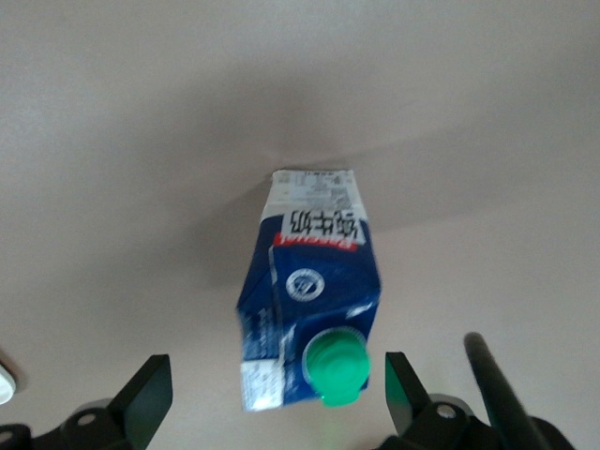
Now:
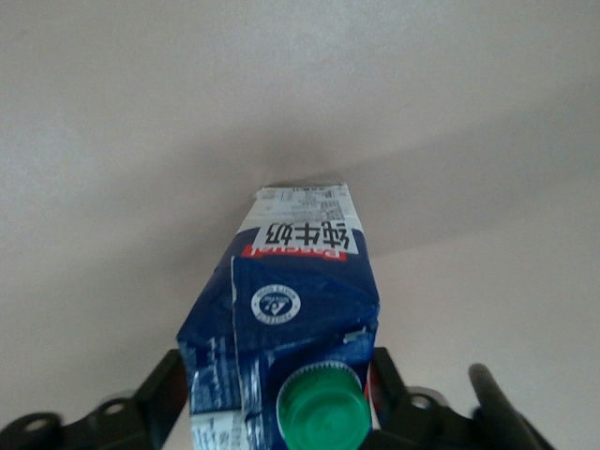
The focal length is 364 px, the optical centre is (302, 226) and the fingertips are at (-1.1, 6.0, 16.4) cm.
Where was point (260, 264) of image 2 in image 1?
[290, 252]
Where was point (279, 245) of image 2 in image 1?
[303, 234]
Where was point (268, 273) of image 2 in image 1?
[297, 259]
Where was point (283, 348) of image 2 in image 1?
[311, 318]
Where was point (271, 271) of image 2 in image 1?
[299, 258]
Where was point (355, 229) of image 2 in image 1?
[362, 219]
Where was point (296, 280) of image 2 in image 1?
[319, 266]
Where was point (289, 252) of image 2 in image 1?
[310, 242]
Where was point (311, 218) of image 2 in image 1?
[324, 206]
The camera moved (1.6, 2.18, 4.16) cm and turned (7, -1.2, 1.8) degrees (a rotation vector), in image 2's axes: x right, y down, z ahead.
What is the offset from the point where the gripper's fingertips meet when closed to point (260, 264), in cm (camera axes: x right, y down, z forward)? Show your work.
Match in image 1: (290, 252)
Lens distortion: small
Without the rotation = (290, 252) rotated by (-7, 1.2, -1.8) degrees = (299, 298)
Parallax in x = 299 - 260 = 39 px
Pixels from centre = 299 - 302 = -3 px
Depth = (focal length · move right - pixels from centre · move ahead) / parallax = (364 · 1.6 - (-3) · 4.16) / 39 = (582.4 - (-12.48)) / 39 = 594.88 / 39 = 15.3 cm
Right of the camera = (x - centre x) · depth / focal length = (260 - 302) · 15.3 / 364 = -1.8 cm
Down from the camera = (y - centre y) · depth / focal length = (264 - 226) · 15.3 / 364 = 1.6 cm
From the fingertips = (right, down, depth) - fingertips = (-1.8, 1.6, 15.3) - (-1.1, 6.0, 16.4) = (-0.7, -4.4, -1.1) cm
Would the fingertips close on that exact spot? no
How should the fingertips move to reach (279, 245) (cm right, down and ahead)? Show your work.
Match in image 1: (303, 234)
Lens distortion: small
Without the rotation = (303, 234) rotated by (-7, 1.2, -1.8) degrees = (312, 279)
Parallax in y = 279 - 245 = 34 px
Pixels from centre = 279 - 226 = 53 px
Depth = (focal length · move down - pixels from centre · move ahead) / parallax = (364 · 2.18 - 53 · 4.16) / 34 = (793.52 - 220.48) / 34 = 573.04 / 34 = 16.9 cm
Right of the camera = (x - centre x) · depth / focal length = (279 - 302) · 16.9 / 364 = -1.1 cm
Down from the camera = (y - centre y) · depth / focal length = (245 - 226) · 16.9 / 364 = 0.9 cm
From the fingertips = (right, down, depth) - fingertips = (-1.1, 0.9, 16.9) - (-1.1, 6.0, 16.4) = (0.0, -5.1, 0.5) cm
Would the fingertips close on that exact spot? no
